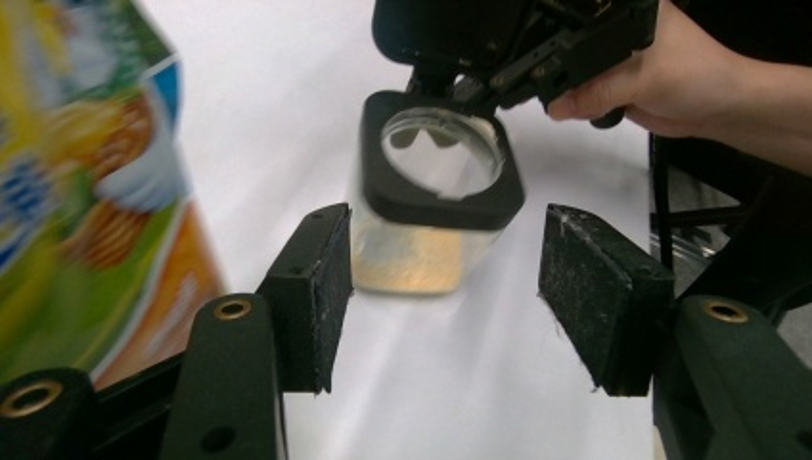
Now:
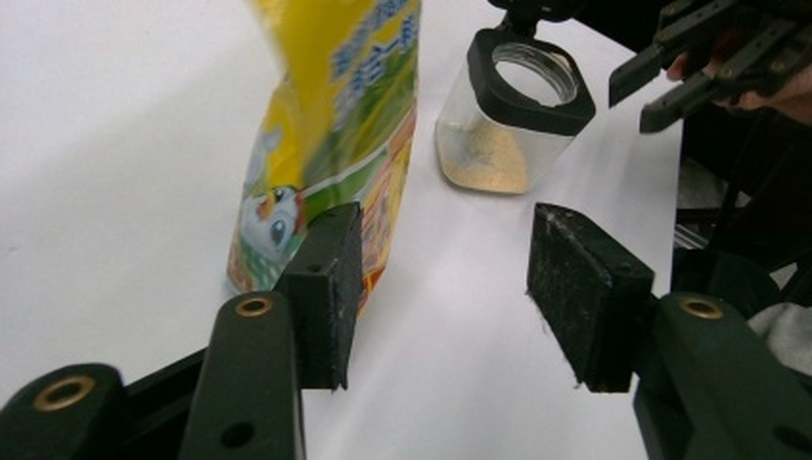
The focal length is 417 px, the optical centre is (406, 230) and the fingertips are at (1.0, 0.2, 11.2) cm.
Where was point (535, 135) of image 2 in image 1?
[449, 229]
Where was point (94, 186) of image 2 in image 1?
out of view
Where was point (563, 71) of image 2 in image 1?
[486, 142]
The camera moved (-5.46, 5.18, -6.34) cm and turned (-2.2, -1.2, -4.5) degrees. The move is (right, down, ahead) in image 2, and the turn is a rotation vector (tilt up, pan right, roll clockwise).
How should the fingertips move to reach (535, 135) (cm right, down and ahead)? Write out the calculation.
In image 1: (449, 229)
Lens distortion: small
With the camera's turn undone = (449, 229) rotated by (2.2, 1.2, 4.5) degrees = (458, 217)
Disparity in y = 217 - 135 = 82 px
Pixels from centre = 217 - 230 = -13 px
Depth = (focal length · move down - pixels from centre · move ahead) / disparity = (417 · 5.18 - (-13) · (-6.34)) / 82 = (2160.06 - 82.42) / 82 = 2077.64 / 82 = 25.3 cm
Right of the camera = (x - centre x) · depth / focal length = (535 - 406) · 25.3 / 417 = 7.8 cm
Down from the camera = (y - centre y) · depth / focal length = (135 - 230) · 25.3 / 417 = -5.8 cm
From the fingertips = (right, down, depth) - fingertips = (7.8, -5.8, 25.3) - (1.0, 0.2, 11.2) = (6.8, -6.0, 14.1) cm
Between the fingers? no
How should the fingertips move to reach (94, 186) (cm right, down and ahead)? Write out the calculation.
In image 1: out of view, so can't triangulate
Depth ≈ 22.3 cm
Right of the camera = (x - centre x) · depth / focal length = (94 - 406) · 22.3 / 417 = -16.7 cm
Down from the camera = (y - centre y) · depth / focal length = (186 - 230) · 22.3 / 417 = -2.4 cm
From the fingertips = (right, down, depth) - fingertips = (-16.7, -2.4, 22.3) - (1.0, 0.2, 11.2) = (-17.7, -2.6, 11.1) cm
Between the fingers? no
